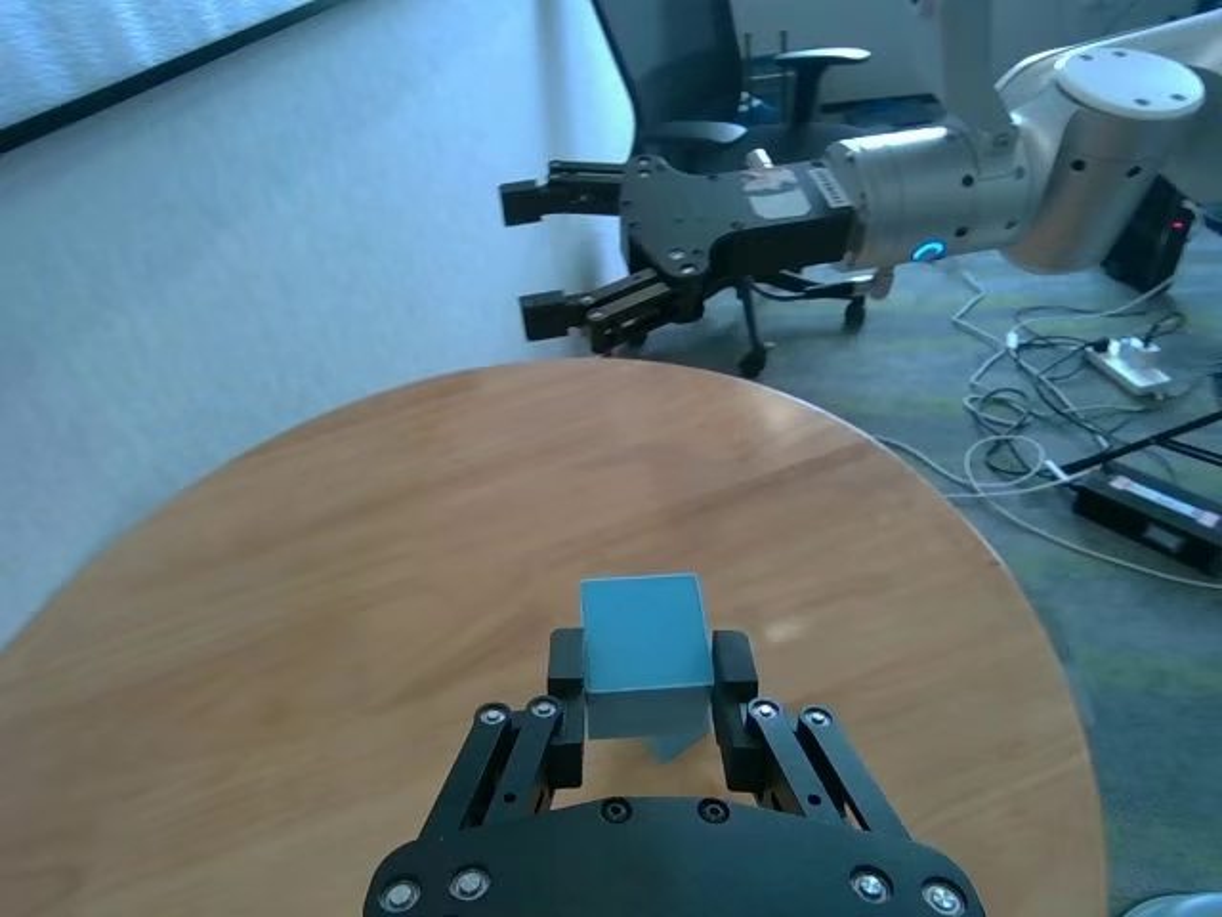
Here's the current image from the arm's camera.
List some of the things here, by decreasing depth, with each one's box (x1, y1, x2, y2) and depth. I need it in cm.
- black office chair: [594, 0, 871, 378]; 172.9 cm
- white power strip: [1086, 336, 1172, 397]; 161.8 cm
- black power adapter: [1073, 462, 1222, 575]; 123.1 cm

